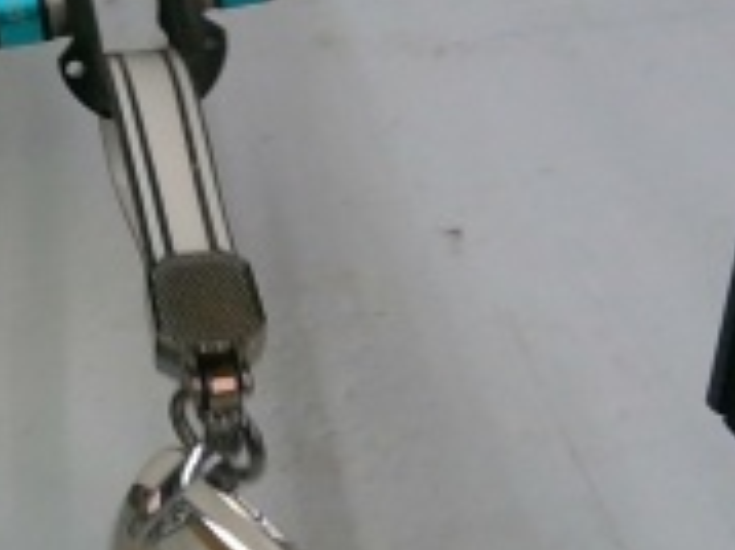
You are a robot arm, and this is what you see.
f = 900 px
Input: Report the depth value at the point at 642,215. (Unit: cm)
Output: ~38.7 centimeters.
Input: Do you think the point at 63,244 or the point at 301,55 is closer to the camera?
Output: The point at 63,244.
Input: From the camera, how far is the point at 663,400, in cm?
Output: ~33.1 centimeters.
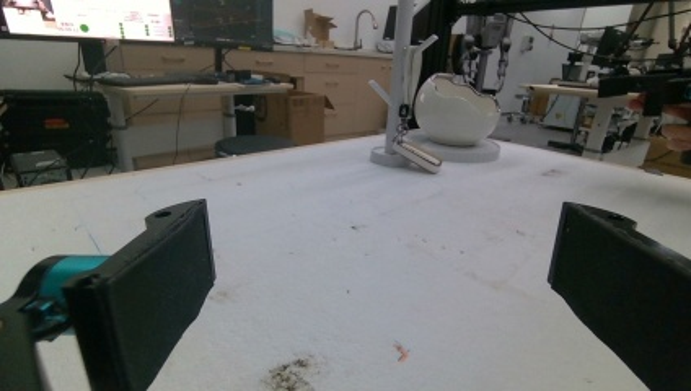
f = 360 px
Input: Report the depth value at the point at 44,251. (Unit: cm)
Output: ~24.1 centimeters.
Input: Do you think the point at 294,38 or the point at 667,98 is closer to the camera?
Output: The point at 667,98.
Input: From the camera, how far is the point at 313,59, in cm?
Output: ~282.8 centimeters.
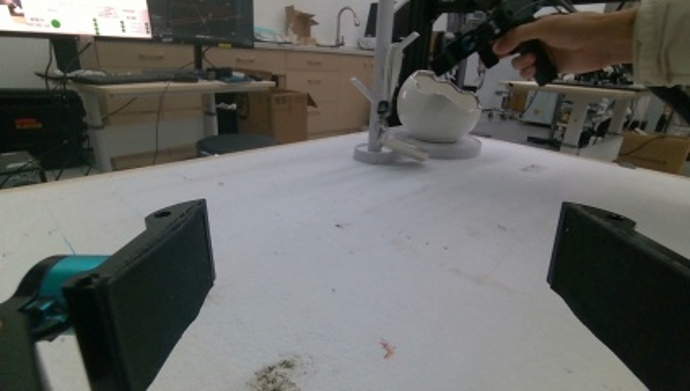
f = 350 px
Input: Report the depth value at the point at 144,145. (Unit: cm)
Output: ~186.6 centimeters.
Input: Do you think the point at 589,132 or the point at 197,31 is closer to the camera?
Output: The point at 197,31.
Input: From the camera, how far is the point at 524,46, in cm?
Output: ~41.4 centimeters.
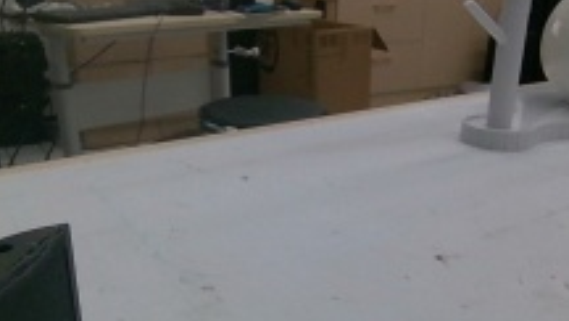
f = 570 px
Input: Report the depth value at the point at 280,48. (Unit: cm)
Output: ~236.9 centimeters.
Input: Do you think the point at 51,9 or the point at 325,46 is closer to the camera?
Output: The point at 51,9.
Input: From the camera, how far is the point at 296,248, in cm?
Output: ~29.2 centimeters.
